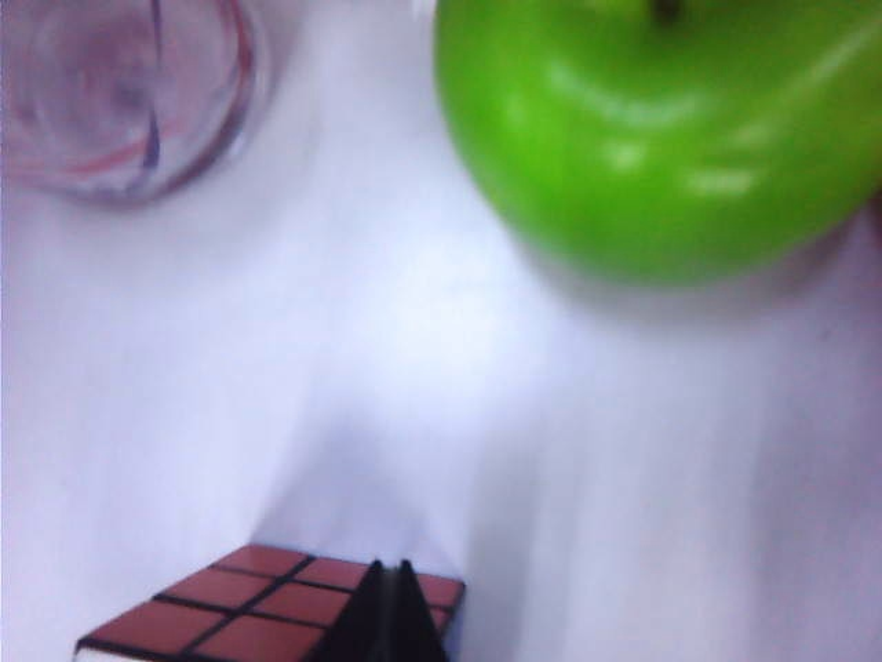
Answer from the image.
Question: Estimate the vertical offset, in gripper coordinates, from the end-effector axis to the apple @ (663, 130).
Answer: up by 60 millimetres

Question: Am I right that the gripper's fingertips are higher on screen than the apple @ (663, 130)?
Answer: no

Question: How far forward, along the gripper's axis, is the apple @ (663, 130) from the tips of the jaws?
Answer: 27 millimetres

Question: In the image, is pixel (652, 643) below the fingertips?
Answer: yes

